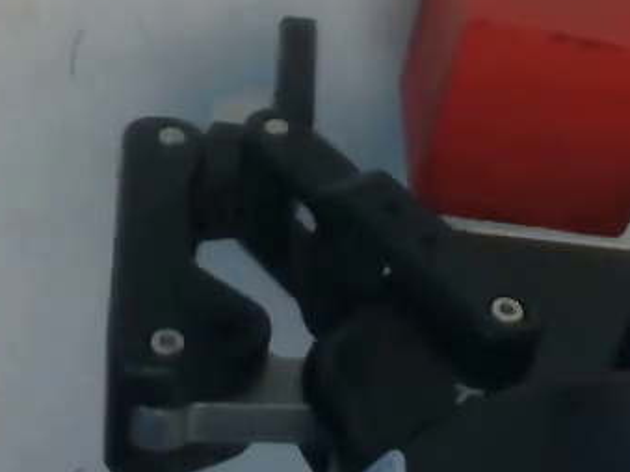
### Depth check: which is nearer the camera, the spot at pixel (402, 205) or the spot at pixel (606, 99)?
the spot at pixel (402, 205)

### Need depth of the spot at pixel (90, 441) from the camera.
around 37.4 cm

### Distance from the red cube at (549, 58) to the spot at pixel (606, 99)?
around 1.5 cm

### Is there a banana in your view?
No, there isn't.

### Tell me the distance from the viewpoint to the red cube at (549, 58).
around 20.8 cm

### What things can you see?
A black gripper, a red block and a pale surface.

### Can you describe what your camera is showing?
A black jointed gripper with silver screws is seen over a pale surface, with a red block at the upper right.

